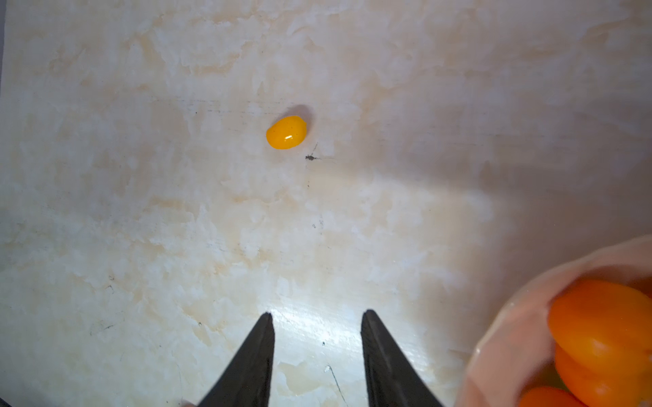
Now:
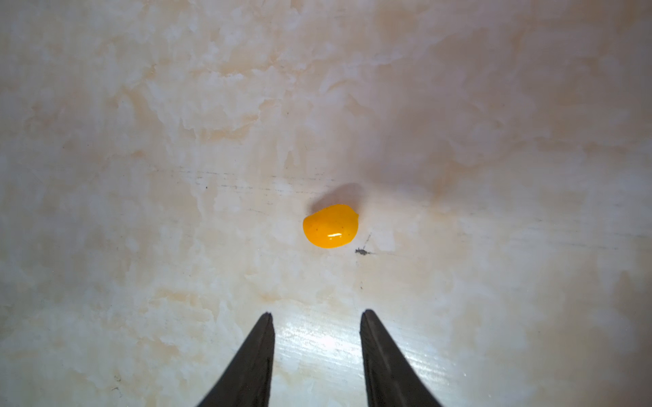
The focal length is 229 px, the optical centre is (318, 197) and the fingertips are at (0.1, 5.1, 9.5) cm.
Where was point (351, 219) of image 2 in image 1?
[301, 127]
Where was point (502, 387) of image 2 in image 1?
[403, 254]
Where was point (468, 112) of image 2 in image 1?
[389, 49]
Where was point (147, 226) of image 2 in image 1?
[146, 146]
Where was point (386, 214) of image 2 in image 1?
[329, 128]
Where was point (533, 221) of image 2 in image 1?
[430, 127]
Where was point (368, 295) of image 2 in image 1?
[313, 192]
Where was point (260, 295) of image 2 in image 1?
[232, 197]
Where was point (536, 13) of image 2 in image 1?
out of view
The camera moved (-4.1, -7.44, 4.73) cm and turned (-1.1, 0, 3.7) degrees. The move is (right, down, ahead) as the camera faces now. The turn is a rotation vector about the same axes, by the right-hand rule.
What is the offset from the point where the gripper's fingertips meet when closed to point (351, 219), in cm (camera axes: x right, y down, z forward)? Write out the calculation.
Match in image 1: (301, 127)
Lens distortion: small
With the camera's turn undone = (301, 127) rotated by (1.1, 0, -3.7) degrees = (296, 123)
Parallax in y = 123 - 219 = -96 px
Pixels from centre = 123 - 197 = -74 px
Depth = (focal length × move down - pixels from centre × move ahead) / parallax = (229 × (-7.44) - (-74) × 4.73) / (-96) = (-1703.76 - (-350.02)) / (-96) = -1353.74 / (-96) = 14.1 cm
Right of the camera = (x - centre x) × depth / focal length = (351 - 318) × 14.1 / 229 = 2.0 cm
Down from the camera = (y - centre y) × depth / focal length = (219 - 197) × 14.1 / 229 = 1.4 cm
Offset = (right, down, depth) - fingertips = (2.0, 1.4, 14.1) - (0.1, 5.1, 9.5) = (1.9, -3.7, 4.6) cm
Between the fingers? no
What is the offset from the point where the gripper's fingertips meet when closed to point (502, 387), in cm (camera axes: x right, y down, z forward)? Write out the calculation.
Match in image 1: (403, 254)
Lens distortion: small
With the camera's turn undone = (403, 254) rotated by (1.1, 0, -3.7) degrees = (406, 244)
Parallax in y = 244 - 387 = -143 px
Pixels from centre = 244 - 197 = 47 px
Depth = (focal length × move down - pixels from centre × move ahead) / parallax = (229 × (-7.44) - 47 × 4.73) / (-143) = (-1703.76 - 222.31) / (-143) = -1926.07 / (-143) = 13.5 cm
Right of the camera ≈ 10.9 cm
Down from the camera ≈ 10.6 cm
Offset = (right, down, depth) - fingertips = (10.9, 10.6, 13.5) - (0.1, 5.1, 9.5) = (10.8, 5.5, 4.0) cm
Between the fingers? no
